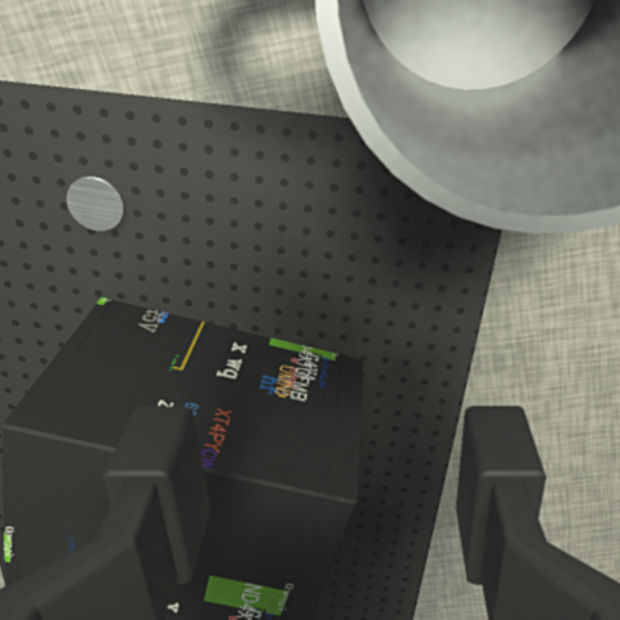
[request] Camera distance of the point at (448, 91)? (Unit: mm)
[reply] Roughly 184 mm from the viewpoint.
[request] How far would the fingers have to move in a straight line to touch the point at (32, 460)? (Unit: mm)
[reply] About 103 mm.
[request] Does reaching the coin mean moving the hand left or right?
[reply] The answer is left.
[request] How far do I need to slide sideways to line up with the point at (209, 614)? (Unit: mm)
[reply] 43 mm to the left, more or less.
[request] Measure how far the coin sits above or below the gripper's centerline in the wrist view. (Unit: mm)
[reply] 6 mm up in the wrist view.
